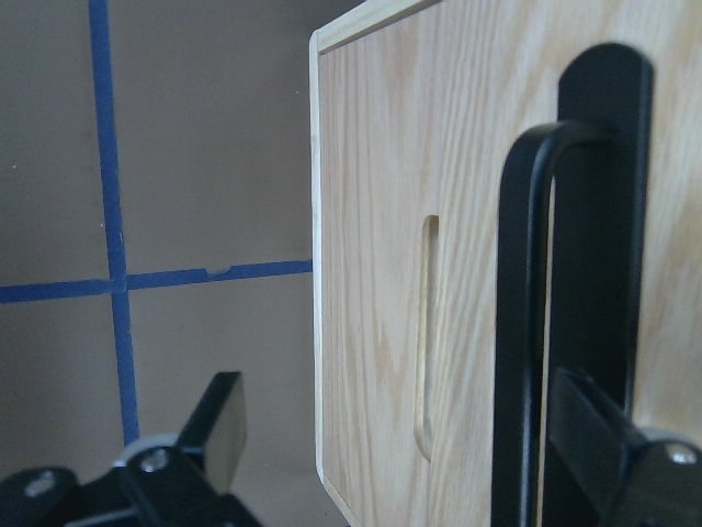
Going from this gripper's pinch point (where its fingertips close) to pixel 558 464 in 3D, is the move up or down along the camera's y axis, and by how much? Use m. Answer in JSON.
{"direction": "down", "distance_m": 0.024}

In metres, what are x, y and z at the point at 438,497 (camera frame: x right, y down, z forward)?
(0.038, 0.114, 0.247)

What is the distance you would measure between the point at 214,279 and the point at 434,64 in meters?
0.21

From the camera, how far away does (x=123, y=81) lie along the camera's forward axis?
0.992 feet

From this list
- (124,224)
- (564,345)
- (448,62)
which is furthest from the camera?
(124,224)

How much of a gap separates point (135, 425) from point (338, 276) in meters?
0.17

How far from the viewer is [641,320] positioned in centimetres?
14.3

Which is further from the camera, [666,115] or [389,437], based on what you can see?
[389,437]

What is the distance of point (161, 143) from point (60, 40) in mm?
75

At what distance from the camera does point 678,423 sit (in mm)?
137

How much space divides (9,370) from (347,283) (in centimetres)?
20.8

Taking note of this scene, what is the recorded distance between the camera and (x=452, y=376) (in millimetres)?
228

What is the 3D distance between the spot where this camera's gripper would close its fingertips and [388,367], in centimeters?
12.6

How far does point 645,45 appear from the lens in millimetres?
136

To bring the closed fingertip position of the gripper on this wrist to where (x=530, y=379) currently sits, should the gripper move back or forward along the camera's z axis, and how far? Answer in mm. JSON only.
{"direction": "back", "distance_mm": 19}

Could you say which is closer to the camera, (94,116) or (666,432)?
(666,432)

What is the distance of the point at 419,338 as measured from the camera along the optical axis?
0.25m

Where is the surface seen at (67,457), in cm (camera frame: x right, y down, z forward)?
(-18.7, 12.5, 32.7)

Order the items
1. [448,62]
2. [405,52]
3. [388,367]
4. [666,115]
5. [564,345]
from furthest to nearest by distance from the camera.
[388,367] > [405,52] > [448,62] > [564,345] > [666,115]

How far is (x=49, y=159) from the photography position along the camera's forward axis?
293 millimetres

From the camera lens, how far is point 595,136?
140 millimetres

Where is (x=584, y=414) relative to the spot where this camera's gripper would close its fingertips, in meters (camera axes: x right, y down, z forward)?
(0.043, -0.002, -0.036)

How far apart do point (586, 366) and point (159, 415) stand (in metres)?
0.29

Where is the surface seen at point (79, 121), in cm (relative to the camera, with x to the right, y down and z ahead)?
(-16.2, -8.1, 29.6)

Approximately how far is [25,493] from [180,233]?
25.6cm

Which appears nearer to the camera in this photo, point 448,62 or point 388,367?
point 448,62

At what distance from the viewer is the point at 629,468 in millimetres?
106
